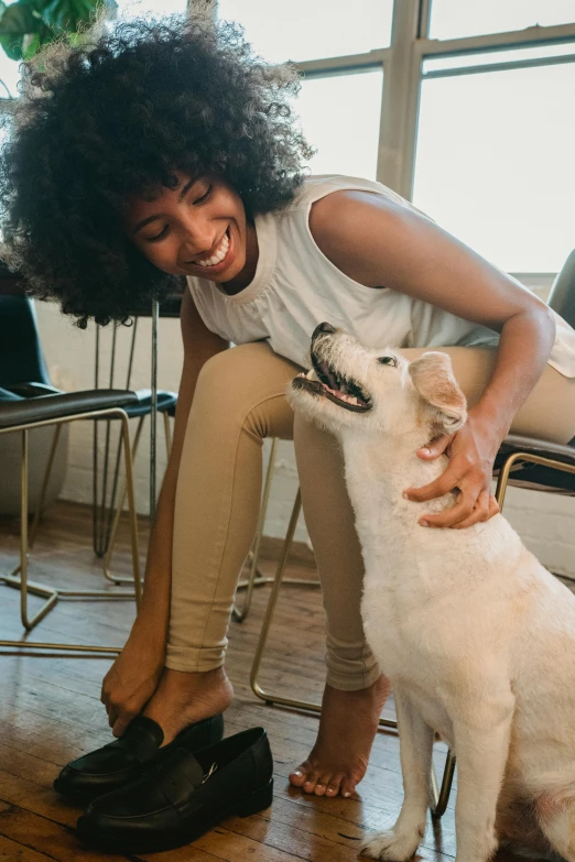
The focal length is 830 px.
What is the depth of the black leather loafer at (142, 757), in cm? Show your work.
Endpoints: (55, 791), (222, 714)
Actual size ~ 23.8 cm
Apparent size = sqrt((222 - 55)**2 + (791 - 714)**2) = 184 px
Distance = focal length * actual size / apparent size = 830 * 23.8 / 184 = 107.4 cm
